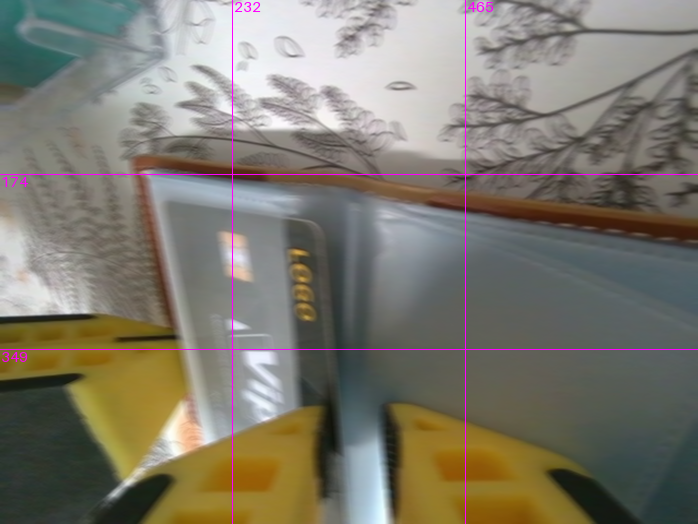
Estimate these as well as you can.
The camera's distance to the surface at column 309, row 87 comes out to 4 inches.
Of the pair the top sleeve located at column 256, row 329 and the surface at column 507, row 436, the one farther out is the top sleeve located at column 256, row 329.
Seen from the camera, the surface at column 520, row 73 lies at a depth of 3 inches.
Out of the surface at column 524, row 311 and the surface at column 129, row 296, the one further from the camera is the surface at column 129, row 296.
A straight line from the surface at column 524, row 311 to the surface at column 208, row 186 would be 3 inches long.
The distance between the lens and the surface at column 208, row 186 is 4 inches.
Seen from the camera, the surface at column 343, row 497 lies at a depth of 4 inches.
